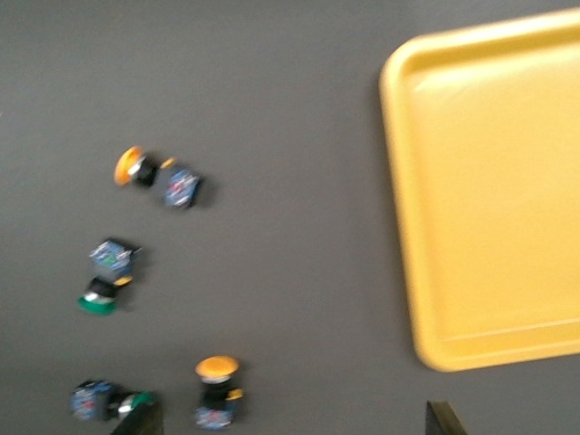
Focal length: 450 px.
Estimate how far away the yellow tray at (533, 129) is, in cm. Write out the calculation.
True span ≈ 33.2 cm
Edges: (521, 20), (567, 353)
Span in pixels = sqrt((567 - 521)^2 + (353 - 20)^2) = 336 px
Distance = focal length * true span / span in pixels = 450 * 33.2 / 336 = 44.5 cm
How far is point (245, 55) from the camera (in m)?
0.453
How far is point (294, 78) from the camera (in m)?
0.455
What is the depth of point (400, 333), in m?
0.501
